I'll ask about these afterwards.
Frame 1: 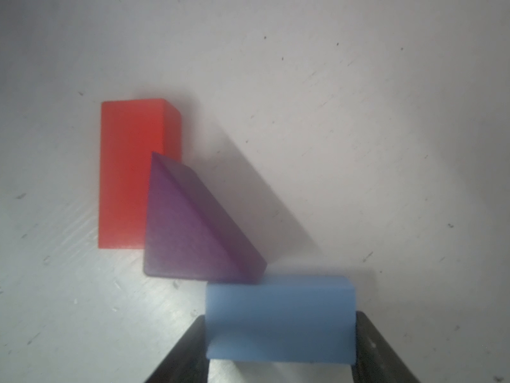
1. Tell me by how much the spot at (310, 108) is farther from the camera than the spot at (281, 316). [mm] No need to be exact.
Approximately 20 mm
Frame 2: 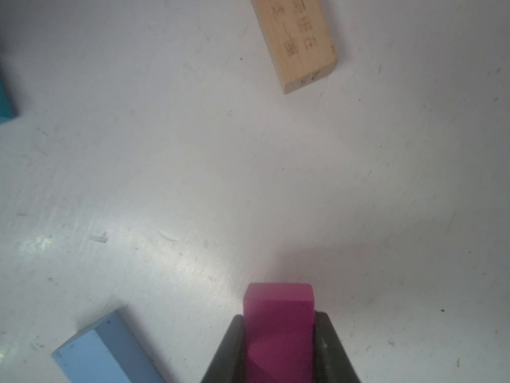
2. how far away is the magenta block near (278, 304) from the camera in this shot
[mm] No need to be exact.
Approximately 78 mm
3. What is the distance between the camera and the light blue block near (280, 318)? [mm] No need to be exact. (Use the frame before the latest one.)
Approximately 79 mm
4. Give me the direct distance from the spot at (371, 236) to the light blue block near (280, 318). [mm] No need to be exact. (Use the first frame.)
Approximately 52 mm
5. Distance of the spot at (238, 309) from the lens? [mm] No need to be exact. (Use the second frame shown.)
Approximately 113 mm
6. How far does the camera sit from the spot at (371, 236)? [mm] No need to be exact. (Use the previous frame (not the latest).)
Approximately 95 mm
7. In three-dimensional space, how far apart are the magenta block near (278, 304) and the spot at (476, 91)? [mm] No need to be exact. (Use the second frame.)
Approximately 130 mm
